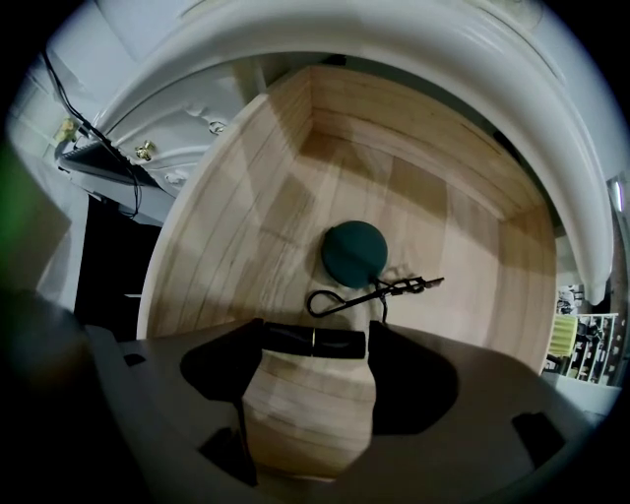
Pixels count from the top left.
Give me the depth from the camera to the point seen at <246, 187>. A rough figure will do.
9 centimeters
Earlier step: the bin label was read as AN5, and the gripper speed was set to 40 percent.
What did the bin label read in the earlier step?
The bin label read AN5.
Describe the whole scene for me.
A wide-angle camera looks down into a light wooden box, with the dark-tipped jaws of a gripper at the bottom of the view. A few dark items are in the box, including a thin twisted piece with a loop at one end. Around the box are pale curved surfaces, some dark cables on the left and a cluttered area on the right.
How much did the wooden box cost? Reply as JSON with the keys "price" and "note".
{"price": null, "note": "The photo doesn't show what the wooden box cost."}
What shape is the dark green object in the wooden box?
Round, like a disc
